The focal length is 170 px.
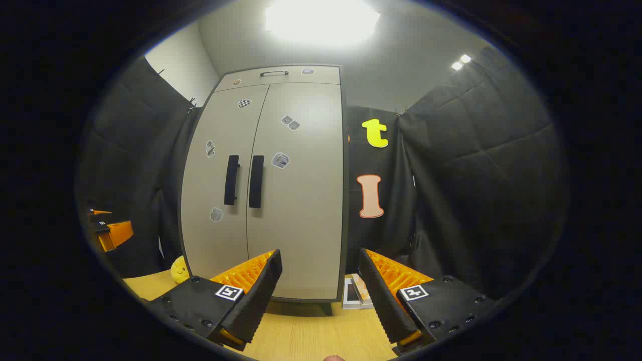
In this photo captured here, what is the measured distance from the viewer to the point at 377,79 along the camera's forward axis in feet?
4.275

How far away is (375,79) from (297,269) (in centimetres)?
188.3

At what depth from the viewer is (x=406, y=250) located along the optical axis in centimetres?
87.4

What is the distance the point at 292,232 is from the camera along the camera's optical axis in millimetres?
377

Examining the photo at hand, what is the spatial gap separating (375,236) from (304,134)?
0.989 m

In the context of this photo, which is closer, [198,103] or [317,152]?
[317,152]

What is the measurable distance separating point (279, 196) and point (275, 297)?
0.328 meters

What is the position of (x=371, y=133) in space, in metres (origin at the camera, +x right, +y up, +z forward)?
(0.400, 0.475, 1.221)

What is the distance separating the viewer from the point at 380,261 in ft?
0.378

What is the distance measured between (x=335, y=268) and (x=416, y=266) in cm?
73.4

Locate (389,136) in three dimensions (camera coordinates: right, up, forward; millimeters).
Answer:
(539, 432, 1163)

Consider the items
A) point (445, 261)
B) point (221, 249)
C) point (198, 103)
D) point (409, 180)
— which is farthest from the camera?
point (198, 103)

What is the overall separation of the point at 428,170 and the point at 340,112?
24.91 inches

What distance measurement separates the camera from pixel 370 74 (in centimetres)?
125.8

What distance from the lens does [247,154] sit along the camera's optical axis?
0.404 metres

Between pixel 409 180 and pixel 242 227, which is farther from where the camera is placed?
pixel 409 180

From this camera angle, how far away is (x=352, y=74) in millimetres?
1262

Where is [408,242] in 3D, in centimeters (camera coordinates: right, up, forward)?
(55.0, -42.2, 87.7)

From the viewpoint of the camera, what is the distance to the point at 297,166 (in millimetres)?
408

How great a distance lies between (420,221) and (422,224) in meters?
0.029

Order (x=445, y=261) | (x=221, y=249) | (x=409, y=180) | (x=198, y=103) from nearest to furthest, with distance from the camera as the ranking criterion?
(x=221, y=249) < (x=445, y=261) < (x=409, y=180) < (x=198, y=103)

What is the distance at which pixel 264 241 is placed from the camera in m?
0.366

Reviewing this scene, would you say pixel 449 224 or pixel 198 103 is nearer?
pixel 449 224
